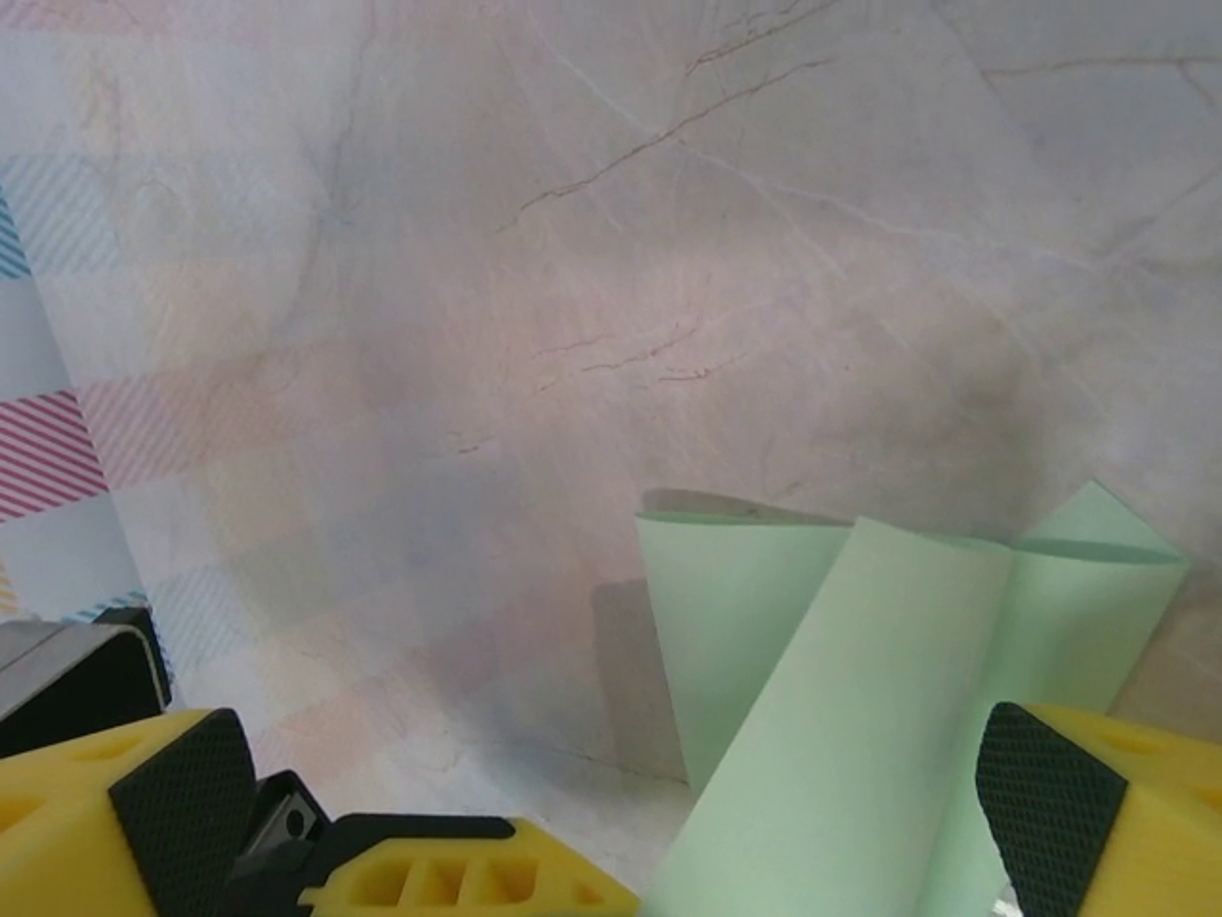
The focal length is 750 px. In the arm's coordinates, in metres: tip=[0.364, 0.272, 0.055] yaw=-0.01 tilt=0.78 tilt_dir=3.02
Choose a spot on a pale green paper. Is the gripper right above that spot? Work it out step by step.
Pale green paper: pixel (816, 812)
Going straight down, the gripper lands at: (797, 607)
Error right in the picture: about 0.014 m
Error up in the picture: about -0.022 m
Picture right, in the arm's axes = (cos(yaw), sin(yaw)) = (cos(-0.01), sin(-0.01)) = (1.000, -0.010)
Picture up, in the arm's axes = (-sin(yaw), cos(yaw)) = (0.010, 1.000)
Move = error right * picture right + error up * picture up = 0.014 * (1.000, -0.010) + (-0.022) * (0.010, 1.000) = (0.014, -0.022) m
New position = tip + move = (0.364, 0.272) + (0.014, -0.022) = (0.378, 0.250) m
Distance to move = sqrt(0.014^2 + (-0.022)^2) = 0.026 m
Lined up (within 0.02 m)? 0.026 >= 0.02, so no
